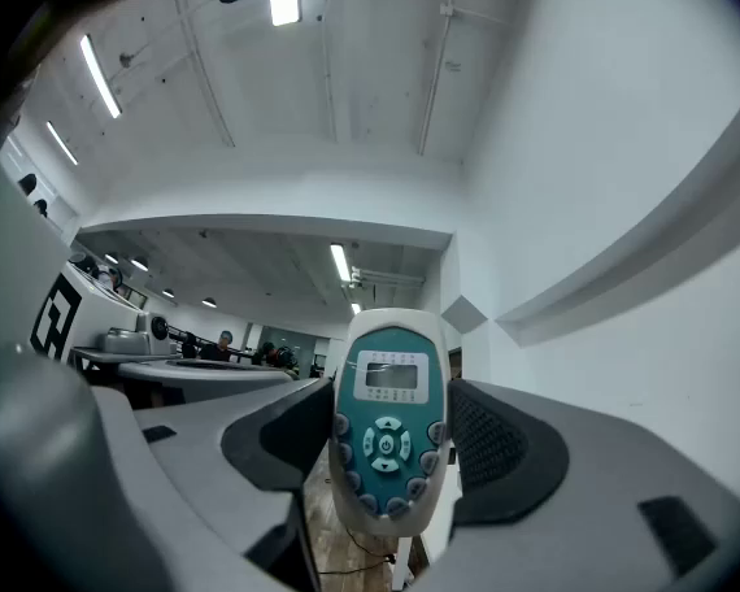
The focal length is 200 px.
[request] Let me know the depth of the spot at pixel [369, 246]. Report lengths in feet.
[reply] The depth is 10.4ft.
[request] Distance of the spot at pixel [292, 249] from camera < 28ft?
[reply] Yes.
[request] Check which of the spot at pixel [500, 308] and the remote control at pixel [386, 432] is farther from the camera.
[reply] The farther one is the spot at pixel [500, 308].
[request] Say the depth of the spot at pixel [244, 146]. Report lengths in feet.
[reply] Roughly 6.1ft from the viewpoint.
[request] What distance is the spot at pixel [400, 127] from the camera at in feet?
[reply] 5.2ft, roughly.
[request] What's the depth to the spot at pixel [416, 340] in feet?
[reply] Around 0.3ft.
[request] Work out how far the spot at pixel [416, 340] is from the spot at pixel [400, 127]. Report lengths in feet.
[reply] Around 7.5ft.
